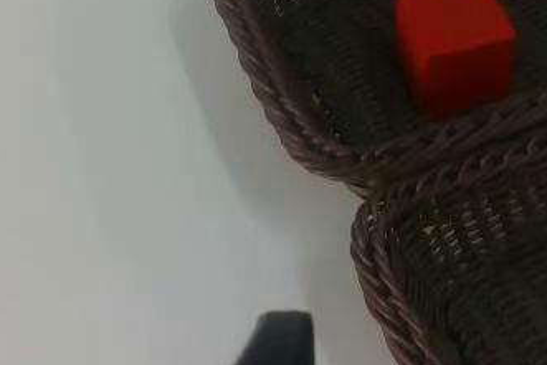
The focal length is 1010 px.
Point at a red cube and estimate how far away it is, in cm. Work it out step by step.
Pixel: (456, 33)
Opposite edges: (401, 57), (513, 29)
Size in pixels = sqrt((513 - 401)**2 + (57 - 29)**2) = 115 px
Real size ~ 5.9 cm
Distance from the camera = focal length * real size / size in pixels = 1010 * 5.9 / 115 = 51.8 cm
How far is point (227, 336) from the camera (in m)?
0.48
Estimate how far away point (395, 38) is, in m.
0.58
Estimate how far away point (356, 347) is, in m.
0.48
